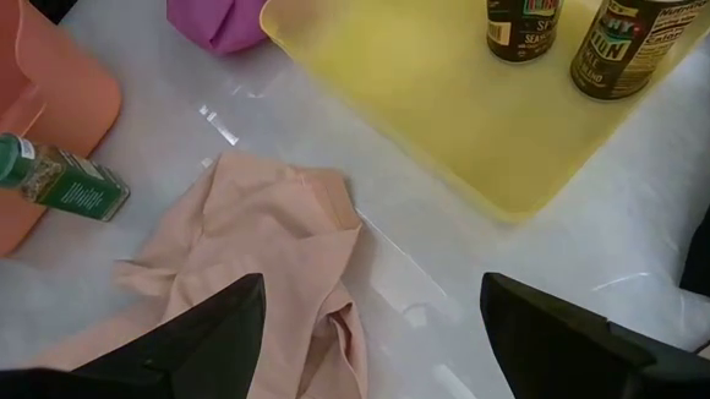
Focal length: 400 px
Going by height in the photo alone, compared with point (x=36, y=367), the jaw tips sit higher.
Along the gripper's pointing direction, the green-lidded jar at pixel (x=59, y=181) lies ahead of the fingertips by 22.9 centimetres.
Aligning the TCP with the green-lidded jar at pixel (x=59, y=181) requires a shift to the left.
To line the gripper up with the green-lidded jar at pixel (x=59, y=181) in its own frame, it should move 25.1 centimetres to the left and 3.1 centimetres down.
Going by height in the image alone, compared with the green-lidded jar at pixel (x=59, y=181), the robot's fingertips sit lower.
